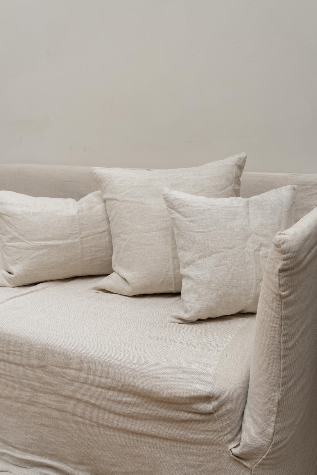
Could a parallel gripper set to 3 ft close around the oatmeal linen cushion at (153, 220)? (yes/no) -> yes
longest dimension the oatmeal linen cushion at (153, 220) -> around 2.0 ft
